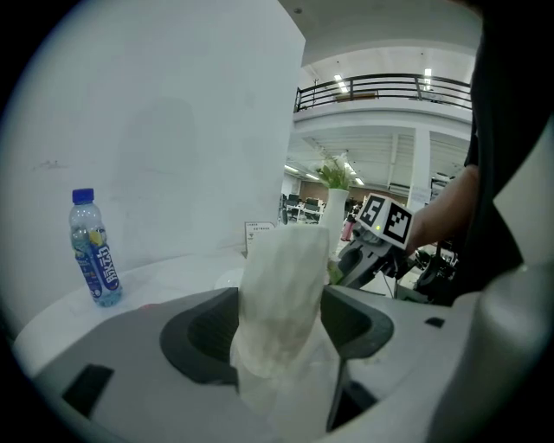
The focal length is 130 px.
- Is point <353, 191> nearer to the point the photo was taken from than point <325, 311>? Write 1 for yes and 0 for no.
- 0
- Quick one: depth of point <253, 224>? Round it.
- 17 inches
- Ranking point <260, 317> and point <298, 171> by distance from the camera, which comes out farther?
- point <298, 171>
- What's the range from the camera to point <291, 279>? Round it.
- 4 inches
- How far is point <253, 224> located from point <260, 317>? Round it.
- 14 inches
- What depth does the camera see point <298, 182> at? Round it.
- 185 inches
